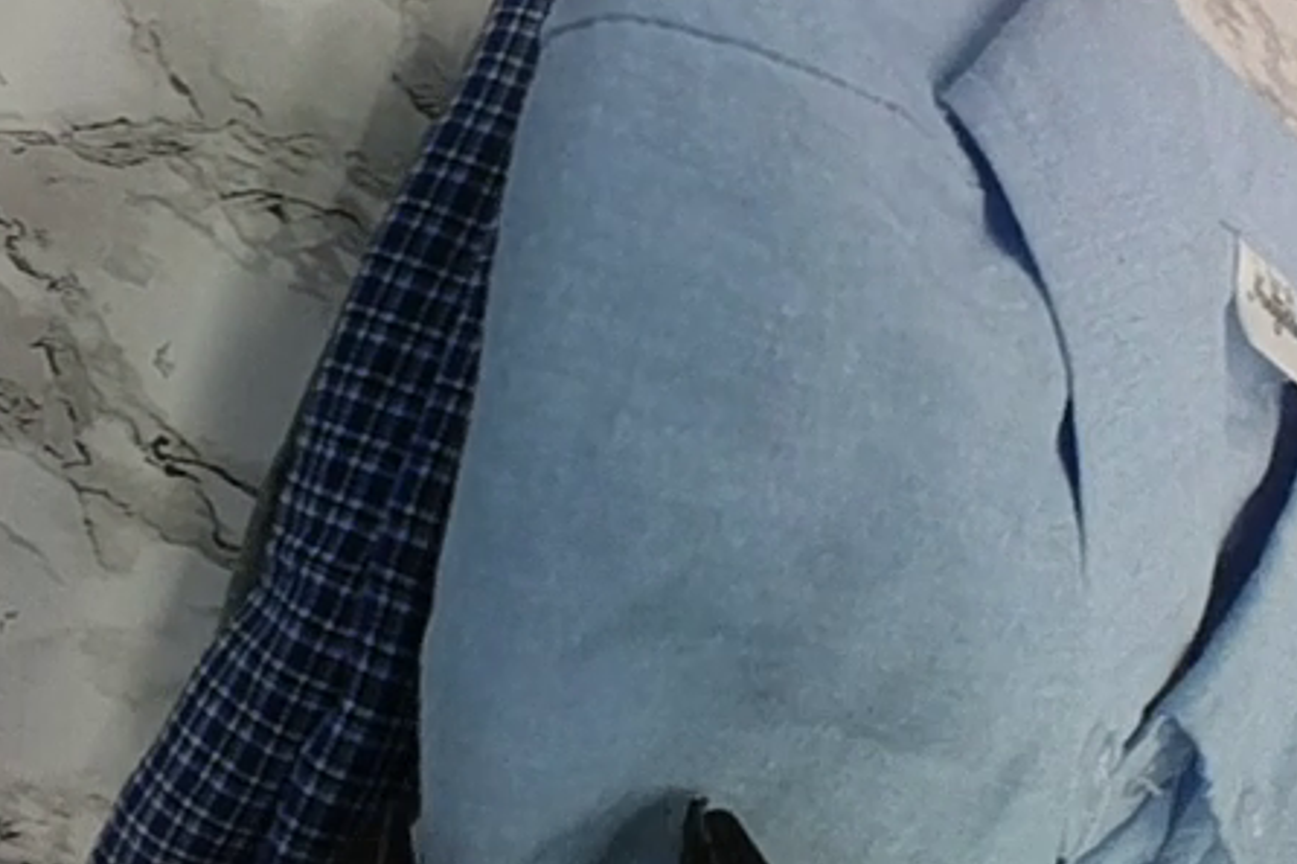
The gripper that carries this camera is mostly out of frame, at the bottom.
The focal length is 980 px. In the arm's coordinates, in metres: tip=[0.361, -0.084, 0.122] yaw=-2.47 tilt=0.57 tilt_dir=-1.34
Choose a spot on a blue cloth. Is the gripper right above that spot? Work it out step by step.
Blue cloth: at (283, 752)
Where the gripper would land: (548, 858)
Error right in the image ≈ -0.027 m
Error up in the image ≈ -0.003 m
Image right, in the arm's axes = (cos(yaw), sin(yaw)) = (cos(-2.47), sin(-2.47)) = (-0.783, -0.622)
Image up, in the arm's axes = (-sin(yaw), cos(yaw)) = (0.622, -0.783)
Move = error right × image right + error up × image up = -0.027 × (-0.783, -0.622) + (-0.003) × (0.622, -0.783) = (0.019, 0.019) m
New position = tip + move = (0.361, -0.084) + (0.019, 0.019) = (0.380, -0.065) m
Length of the move = √(0.019² + 0.019²) = 0.027 m
Lined up (within 0.02 m)? 0.027 ≥ 0.02, so no
